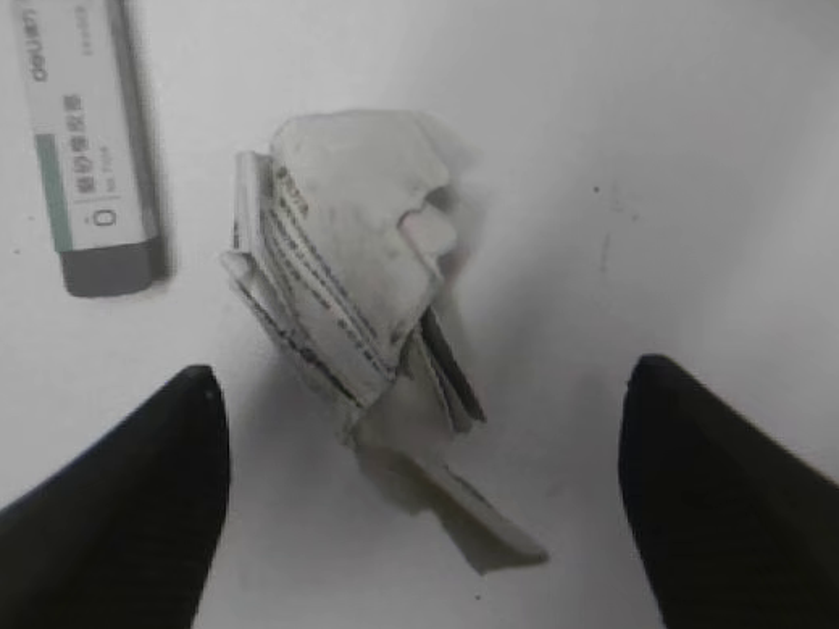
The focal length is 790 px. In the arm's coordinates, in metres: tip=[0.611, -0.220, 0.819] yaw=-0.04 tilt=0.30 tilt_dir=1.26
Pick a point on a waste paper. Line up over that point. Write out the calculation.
Waste paper: at (363, 307)
Where the gripper would land: (415, 374)
Gap right in the picture ≈ -0.010 m
Gap up in the picture ≈ 0.014 m
Picture right, in the arm's axes = (cos(yaw), sin(yaw)) = (cos(-0.04), sin(-0.04)) = (0.999, -0.040)
Picture up, in the arm's axes = (-sin(yaw), cos(yaw)) = (0.040, 0.999)
Move = gap right × picture right + gap up × picture up = -0.010 × (0.999, -0.040) + 0.014 × (0.040, 0.999) = (-0.009, 0.014) m
Target = tip + move = (0.611, -0.220) + (-0.009, 0.014) = (0.602, -0.206) m
Distance to move = √((-0.009)² + 0.014²) = 0.017 m
Lined up before the move (within 0.02 m)? 0.017 < 0.02, so yes
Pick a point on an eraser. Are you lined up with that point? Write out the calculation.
Eraser: at (81, 202)
Where the gripper would land: (415, 374)
Gap right in the picture ≈ -0.057 m
Gap up in the picture ≈ 0.034 m
Picture right, in the arm's axes = (cos(yaw), sin(yaw)) = (cos(-0.04), sin(-0.04)) = (0.999, -0.040)
Picture up, in the arm's axes = (-sin(yaw), cos(yaw)) = (0.040, 0.999)
Move = gap right × picture right + gap up × picture up = -0.057 × (0.999, -0.040) + 0.034 × (0.040, 0.999) = (-0.056, 0.036) m
Target = tip + move = (0.611, -0.220) + (-0.056, 0.036) = (0.555, -0.184) m
Distance to move = √((-0.056)² + 0.036²) = 0.067 m
Lined up (within 0.02 m)? 0.067 ≥ 0.02, so no
